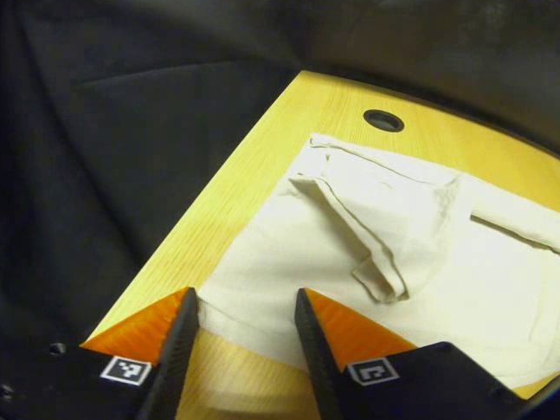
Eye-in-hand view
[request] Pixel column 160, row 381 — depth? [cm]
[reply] 5.8
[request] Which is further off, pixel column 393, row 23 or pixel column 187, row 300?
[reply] pixel column 393, row 23
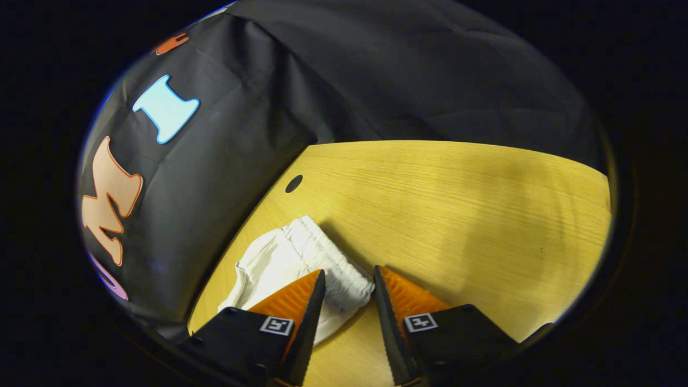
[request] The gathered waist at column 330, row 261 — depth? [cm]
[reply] 15.4
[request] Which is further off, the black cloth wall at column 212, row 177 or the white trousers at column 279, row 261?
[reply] black cloth wall
